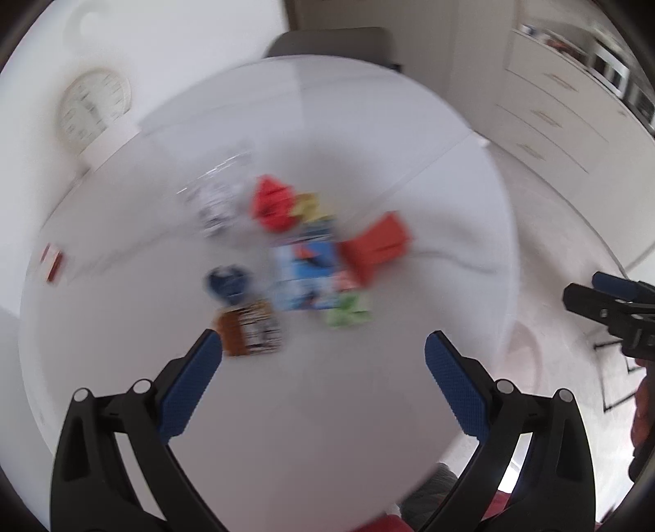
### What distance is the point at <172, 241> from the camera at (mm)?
Around 277 millimeters

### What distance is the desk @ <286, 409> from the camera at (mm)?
Around 187 millimeters

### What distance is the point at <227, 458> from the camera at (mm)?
Around 166 millimeters

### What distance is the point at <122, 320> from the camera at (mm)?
Around 233 millimeters

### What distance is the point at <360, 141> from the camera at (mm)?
Around 326 millimeters

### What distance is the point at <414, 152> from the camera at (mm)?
Around 310 millimeters

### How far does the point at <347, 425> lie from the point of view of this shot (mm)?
Around 177 millimeters

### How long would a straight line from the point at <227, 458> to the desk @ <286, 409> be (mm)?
Around 80 millimeters

